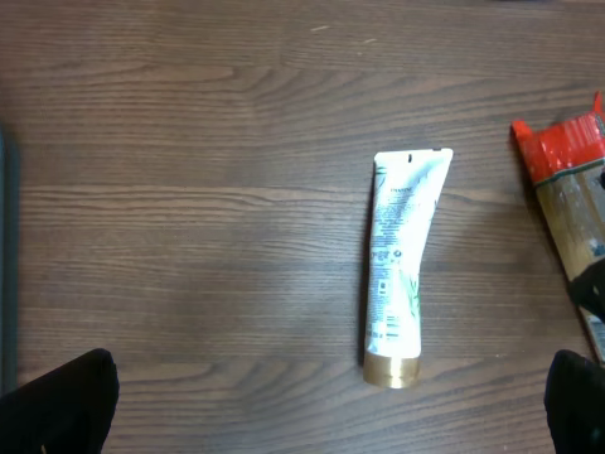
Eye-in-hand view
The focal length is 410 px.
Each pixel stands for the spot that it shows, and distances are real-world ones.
d(pixel (270, 233), pixel (353, 105)):
153 mm
pixel (184, 339) to pixel (80, 420) depth separation:
290 mm
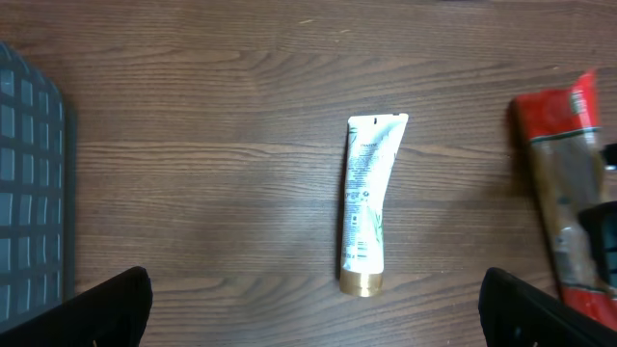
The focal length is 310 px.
d(pixel (595, 306), pixel (223, 186)):
461 mm
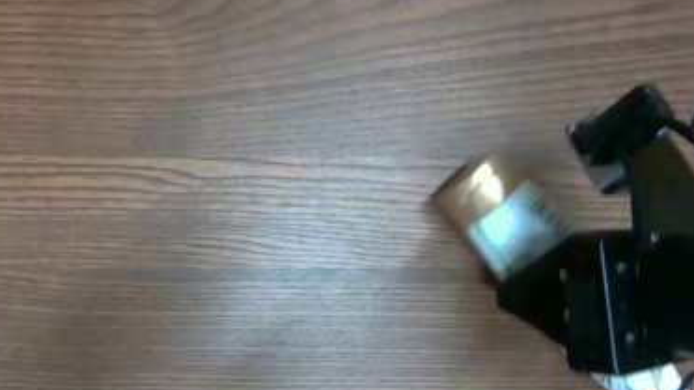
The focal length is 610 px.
d(pixel (331, 241), pixel (319, 202)):
27 mm
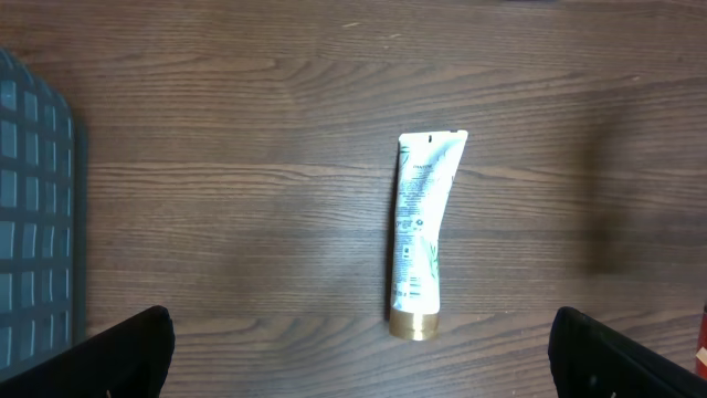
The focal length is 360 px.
d(pixel (603, 220), pixel (301, 368)):
378 mm
